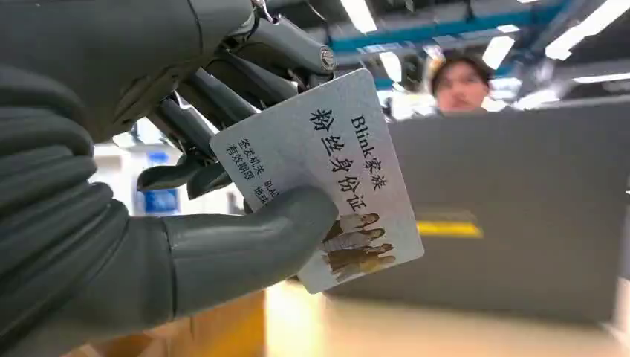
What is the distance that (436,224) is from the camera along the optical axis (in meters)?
0.390

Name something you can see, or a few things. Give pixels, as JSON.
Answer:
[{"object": "card", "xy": [328, 175]}]

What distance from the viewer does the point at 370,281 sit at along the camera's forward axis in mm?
439

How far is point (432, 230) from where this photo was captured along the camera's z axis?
0.394 metres
